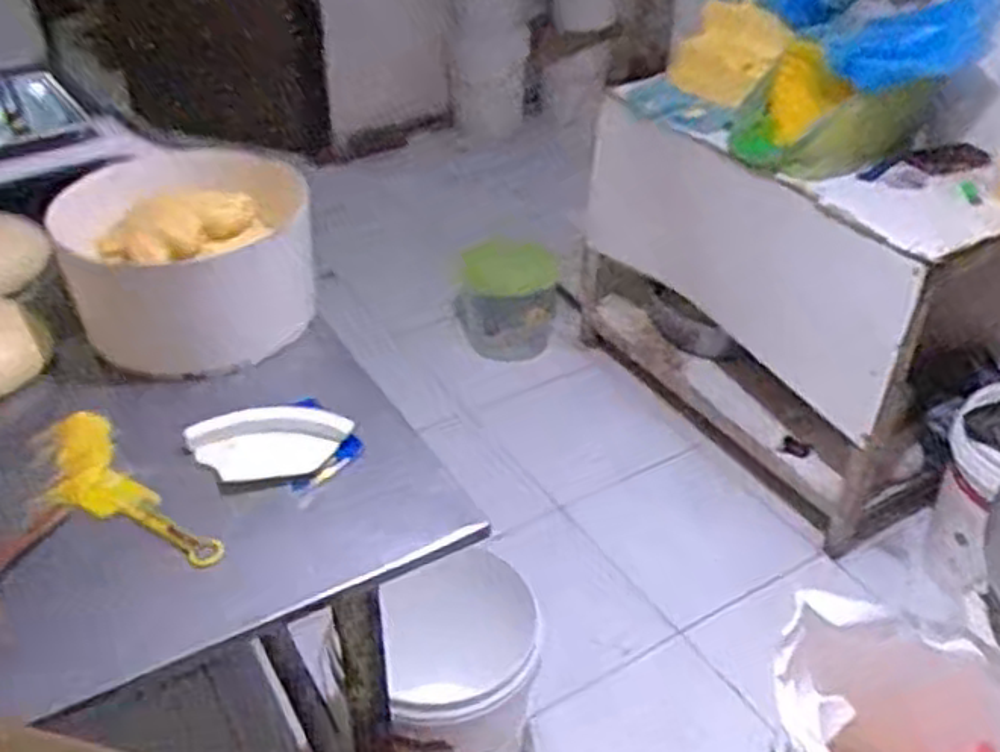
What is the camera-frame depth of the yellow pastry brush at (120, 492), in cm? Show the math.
Edge pixels: (67, 415), (206, 567)
Physical size parallel to the image plane ~ 21.5 cm
Size in pixels = sqrt((206 - 67)**2 + (567 - 415)**2) = 206 px
Focal length ~ 960 px
Distance from the camera = focal length * physical size / size in pixels = 960 * 21.5 / 206 = 100.2 cm
